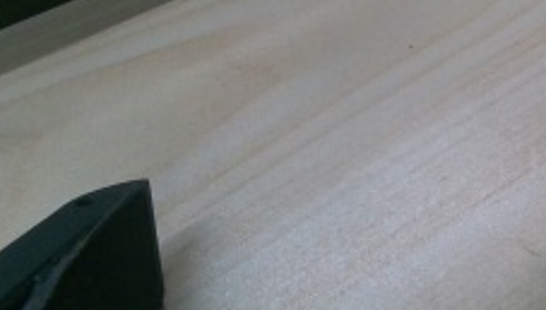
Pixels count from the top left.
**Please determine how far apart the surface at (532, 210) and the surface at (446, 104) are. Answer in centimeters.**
3.4 cm

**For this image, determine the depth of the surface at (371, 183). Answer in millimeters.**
124 mm

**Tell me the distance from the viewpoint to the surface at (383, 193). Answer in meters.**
0.123 m

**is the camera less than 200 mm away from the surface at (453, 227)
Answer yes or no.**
yes

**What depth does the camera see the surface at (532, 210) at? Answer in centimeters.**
11.5 cm

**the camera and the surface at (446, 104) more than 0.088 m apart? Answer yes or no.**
yes

